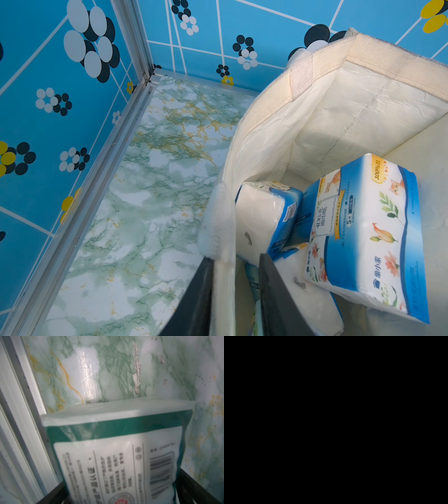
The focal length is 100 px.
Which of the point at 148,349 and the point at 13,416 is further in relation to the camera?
the point at 13,416

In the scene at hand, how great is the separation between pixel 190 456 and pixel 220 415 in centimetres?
5.9

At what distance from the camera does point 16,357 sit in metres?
0.104

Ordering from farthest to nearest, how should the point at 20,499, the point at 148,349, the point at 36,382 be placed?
the point at 20,499
the point at 36,382
the point at 148,349

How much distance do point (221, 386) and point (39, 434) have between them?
20.9 cm

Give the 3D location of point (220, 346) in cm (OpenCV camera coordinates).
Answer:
(10.5, -6.7, 7.7)

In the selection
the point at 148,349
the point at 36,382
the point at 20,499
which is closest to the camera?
the point at 148,349

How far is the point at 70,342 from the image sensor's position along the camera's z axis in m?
0.093

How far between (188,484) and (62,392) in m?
0.136

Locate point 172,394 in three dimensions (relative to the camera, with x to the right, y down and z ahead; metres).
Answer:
(0.065, -0.025, 0.095)

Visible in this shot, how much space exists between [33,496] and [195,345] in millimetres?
262

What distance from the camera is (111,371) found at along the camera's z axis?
0.312ft

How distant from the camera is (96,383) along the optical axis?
100 mm

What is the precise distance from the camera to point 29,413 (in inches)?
4.70

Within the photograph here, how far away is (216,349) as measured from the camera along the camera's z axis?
0.257 feet

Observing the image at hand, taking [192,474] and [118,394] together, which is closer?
[118,394]

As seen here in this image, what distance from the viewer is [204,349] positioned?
0.262 feet

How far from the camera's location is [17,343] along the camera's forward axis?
99mm

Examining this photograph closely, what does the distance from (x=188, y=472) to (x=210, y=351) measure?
140 mm

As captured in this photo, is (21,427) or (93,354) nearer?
(93,354)

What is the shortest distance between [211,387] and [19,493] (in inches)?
10.69

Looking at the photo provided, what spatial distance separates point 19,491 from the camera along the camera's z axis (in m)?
0.154

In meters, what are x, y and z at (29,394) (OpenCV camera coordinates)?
(-0.084, -0.025, 0.113)
